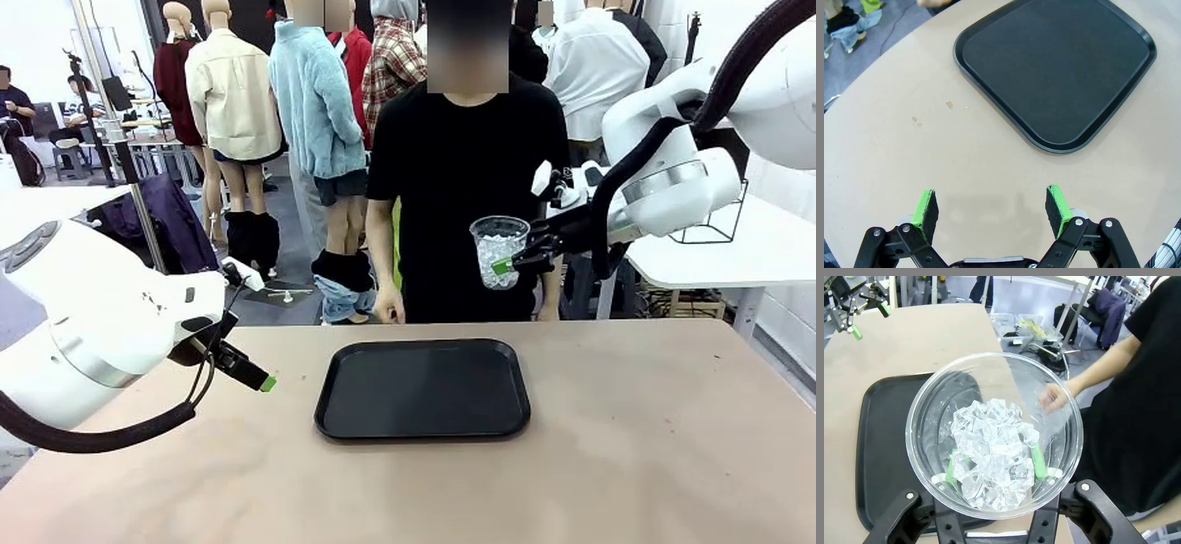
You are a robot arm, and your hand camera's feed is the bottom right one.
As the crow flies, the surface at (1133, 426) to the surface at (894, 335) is 66 cm.
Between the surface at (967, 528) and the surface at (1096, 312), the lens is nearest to the surface at (967, 528).
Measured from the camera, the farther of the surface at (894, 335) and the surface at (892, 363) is the surface at (894, 335).
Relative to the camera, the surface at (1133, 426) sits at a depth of 33 cm.
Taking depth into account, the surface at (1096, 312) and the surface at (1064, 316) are 50 cm apart.
